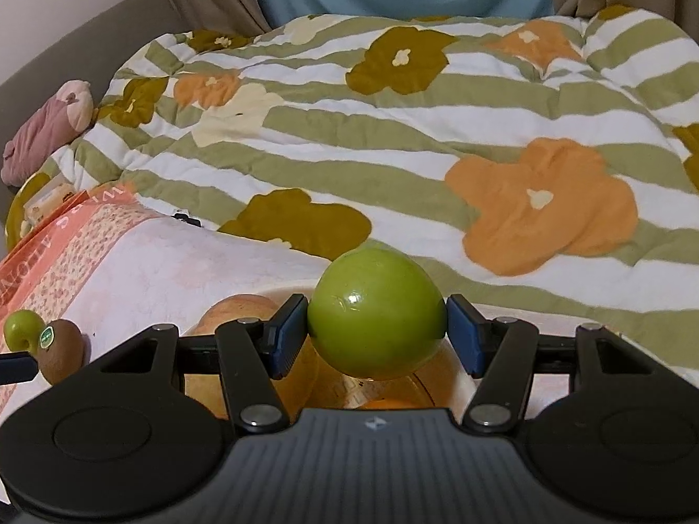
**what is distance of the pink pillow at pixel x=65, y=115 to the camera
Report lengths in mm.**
861 millimeters.

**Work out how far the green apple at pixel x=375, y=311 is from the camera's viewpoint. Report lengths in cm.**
12.0 centimeters.

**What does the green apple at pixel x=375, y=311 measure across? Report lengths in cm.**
4.6 centimeters.

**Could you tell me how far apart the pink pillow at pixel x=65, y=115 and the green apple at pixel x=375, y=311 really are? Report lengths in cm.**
121.6 centimeters.

